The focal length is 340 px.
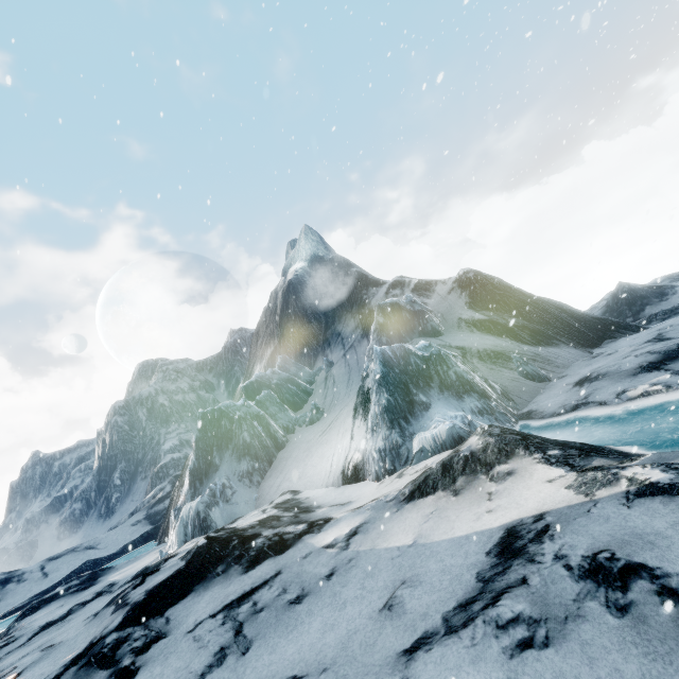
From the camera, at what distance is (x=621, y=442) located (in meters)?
8.98

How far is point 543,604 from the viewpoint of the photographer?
3773mm

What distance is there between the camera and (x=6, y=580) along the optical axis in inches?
1141

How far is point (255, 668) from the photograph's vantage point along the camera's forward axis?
17.9ft

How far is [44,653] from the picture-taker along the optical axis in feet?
28.2

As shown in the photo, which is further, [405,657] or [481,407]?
[481,407]

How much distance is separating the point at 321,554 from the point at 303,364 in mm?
29638

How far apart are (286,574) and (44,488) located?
315 feet

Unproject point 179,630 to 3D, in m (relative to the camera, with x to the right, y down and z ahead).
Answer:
(-3.42, 6.25, 7.28)

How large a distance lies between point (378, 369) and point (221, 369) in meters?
65.3

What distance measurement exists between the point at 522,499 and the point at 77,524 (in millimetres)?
69035

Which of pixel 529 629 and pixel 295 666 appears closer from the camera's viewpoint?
pixel 529 629

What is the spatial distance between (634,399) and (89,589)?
26.5 m

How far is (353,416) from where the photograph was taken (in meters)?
20.6

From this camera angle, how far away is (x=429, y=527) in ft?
24.2

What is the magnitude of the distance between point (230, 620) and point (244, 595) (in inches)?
29.9

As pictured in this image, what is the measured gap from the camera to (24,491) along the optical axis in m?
74.7

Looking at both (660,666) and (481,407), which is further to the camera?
(481,407)

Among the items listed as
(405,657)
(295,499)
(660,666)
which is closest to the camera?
(660,666)

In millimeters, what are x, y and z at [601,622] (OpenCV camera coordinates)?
(2537, 2742, 3293)

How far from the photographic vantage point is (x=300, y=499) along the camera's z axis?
15836 millimetres

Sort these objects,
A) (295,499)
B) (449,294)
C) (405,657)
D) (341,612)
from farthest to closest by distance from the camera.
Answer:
(449,294), (295,499), (341,612), (405,657)

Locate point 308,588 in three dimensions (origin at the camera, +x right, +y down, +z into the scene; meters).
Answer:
(-0.66, 5.26, 7.18)
